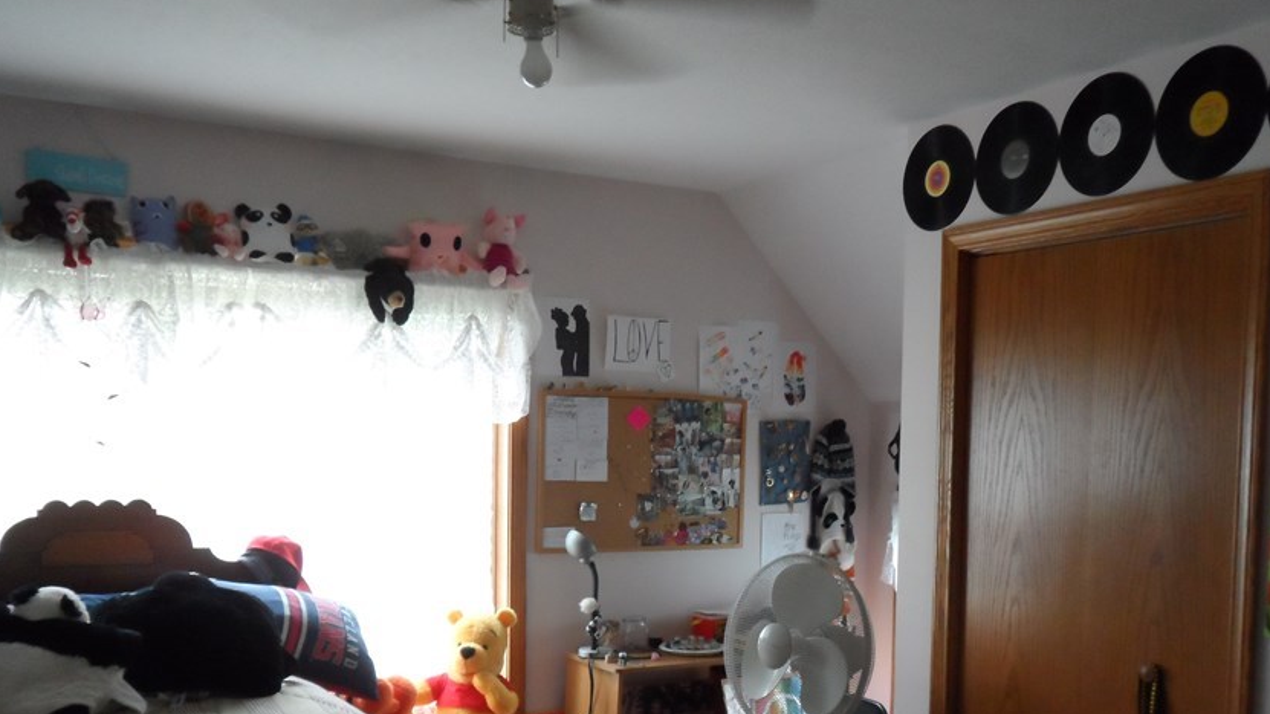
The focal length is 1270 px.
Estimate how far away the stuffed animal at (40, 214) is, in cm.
355.0
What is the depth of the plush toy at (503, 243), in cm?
428.2
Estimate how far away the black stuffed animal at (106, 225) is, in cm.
365.1
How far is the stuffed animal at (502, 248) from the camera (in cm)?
428.2
